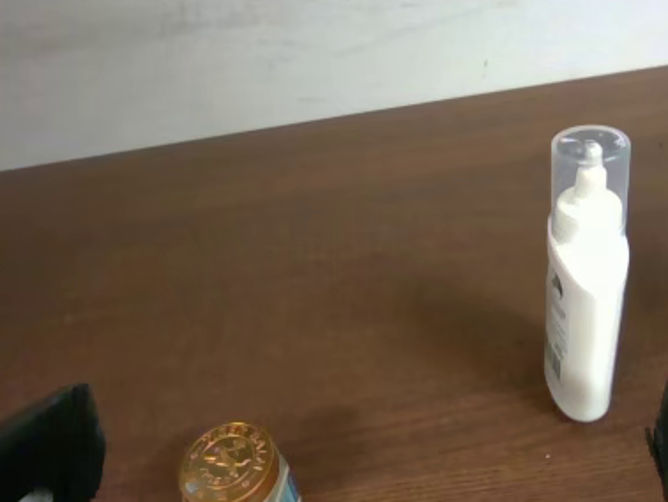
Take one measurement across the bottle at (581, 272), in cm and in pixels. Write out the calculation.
Real size ≈ 3.0 cm
Edge pixels: (549, 272), (626, 274)
Size in the image = √((626 − 549)² + (274 − 272)²) = 77 px
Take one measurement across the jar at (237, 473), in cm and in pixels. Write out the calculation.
Real size ≈ 4.3 cm
Edge pixels: (179, 473), (288, 473)
Size in the image = 288 − 179 = 109 px
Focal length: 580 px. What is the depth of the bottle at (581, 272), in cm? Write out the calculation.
Depth = focal length × real size / size in the image = 580 × 3.0 / 77 = 22.6 cm
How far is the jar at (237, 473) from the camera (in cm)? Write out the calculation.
Depth = focal length × real size / size in the image = 580 × 4.3 / 109 = 22.9 cm
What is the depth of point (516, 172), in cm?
47.9
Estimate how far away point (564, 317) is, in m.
0.242
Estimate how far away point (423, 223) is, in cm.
43.6
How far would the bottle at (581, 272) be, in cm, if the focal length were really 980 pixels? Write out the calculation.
Depth = focal length × real size / size in the image = 980 × 3.0 / 77 = 38.2 cm
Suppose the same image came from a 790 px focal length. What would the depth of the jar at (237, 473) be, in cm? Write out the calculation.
Depth = focal length × real size / size in the image = 790 × 4.3 / 109 = 31.2 cm
